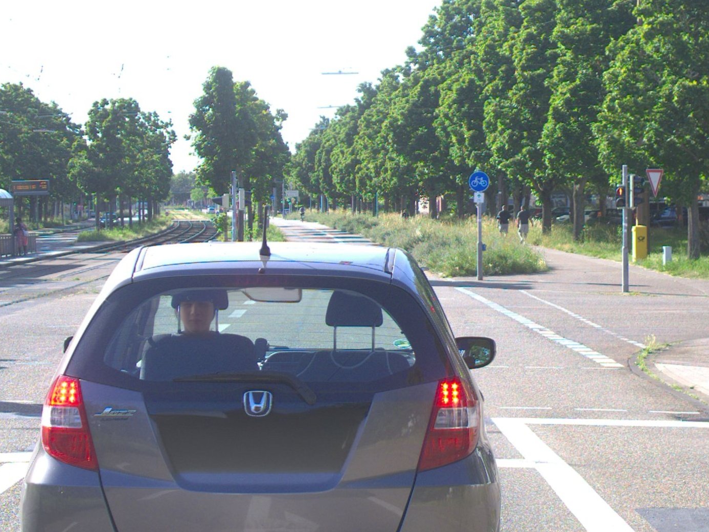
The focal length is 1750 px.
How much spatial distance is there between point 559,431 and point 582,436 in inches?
15.9

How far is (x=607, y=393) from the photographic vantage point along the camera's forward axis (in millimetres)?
18322

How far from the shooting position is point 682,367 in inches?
854

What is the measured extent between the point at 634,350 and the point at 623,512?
14824 millimetres

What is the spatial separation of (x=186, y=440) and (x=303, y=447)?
0.39 metres

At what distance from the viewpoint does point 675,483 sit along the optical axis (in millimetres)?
11467

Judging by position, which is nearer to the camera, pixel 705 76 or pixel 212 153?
pixel 705 76

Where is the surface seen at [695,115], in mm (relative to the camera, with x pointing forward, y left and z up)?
(51699, -10090, 4412)

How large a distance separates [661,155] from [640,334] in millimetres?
27045

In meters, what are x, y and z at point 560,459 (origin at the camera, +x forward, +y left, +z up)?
(12.57, -1.48, -1.38)

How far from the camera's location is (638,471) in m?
11.9

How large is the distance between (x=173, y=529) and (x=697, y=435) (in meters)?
9.44

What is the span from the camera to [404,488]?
18.8 feet

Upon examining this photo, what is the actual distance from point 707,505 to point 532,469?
1742 mm

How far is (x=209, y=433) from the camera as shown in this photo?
18.8 feet

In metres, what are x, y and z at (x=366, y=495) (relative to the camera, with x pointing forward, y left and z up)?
(5.74, -0.04, -0.75)

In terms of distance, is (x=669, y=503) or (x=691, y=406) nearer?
(x=669, y=503)

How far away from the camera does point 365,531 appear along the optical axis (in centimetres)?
571

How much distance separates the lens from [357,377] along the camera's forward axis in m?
7.20

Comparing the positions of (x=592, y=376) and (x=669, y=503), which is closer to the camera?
(x=669, y=503)

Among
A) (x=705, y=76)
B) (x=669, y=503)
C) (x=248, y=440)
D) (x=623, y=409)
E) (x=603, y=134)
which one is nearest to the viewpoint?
(x=248, y=440)

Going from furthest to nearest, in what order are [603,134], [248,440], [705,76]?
1. [603,134]
2. [705,76]
3. [248,440]

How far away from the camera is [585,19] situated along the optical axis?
67.0 meters
